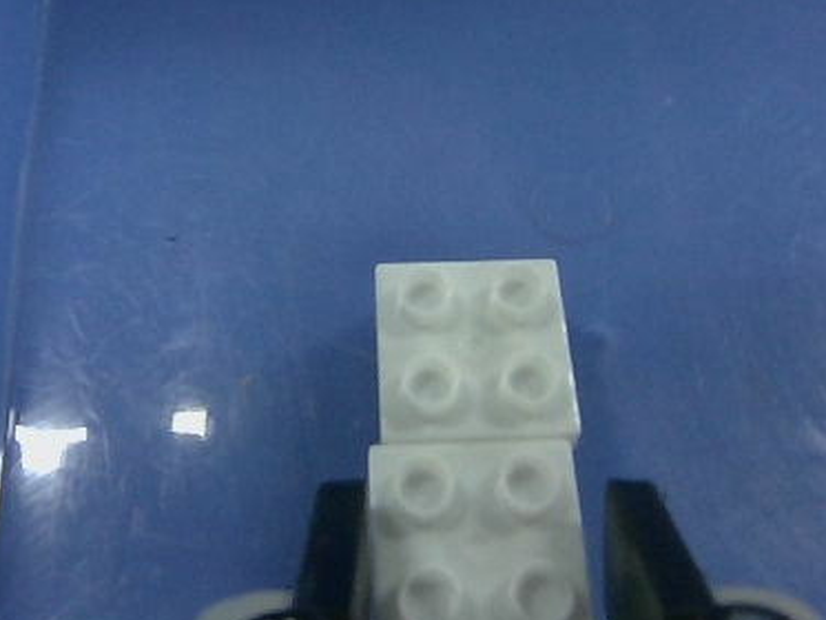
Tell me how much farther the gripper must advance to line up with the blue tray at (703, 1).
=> ~3.9 inches
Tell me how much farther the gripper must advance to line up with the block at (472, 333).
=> ~0.7 inches
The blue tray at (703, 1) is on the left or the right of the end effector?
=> Right
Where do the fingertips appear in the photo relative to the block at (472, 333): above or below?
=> Below
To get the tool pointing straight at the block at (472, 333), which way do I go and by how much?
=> Left by 0.0 inches, up by 1.1 inches
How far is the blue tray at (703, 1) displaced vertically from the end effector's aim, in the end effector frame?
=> Up by 3.5 inches
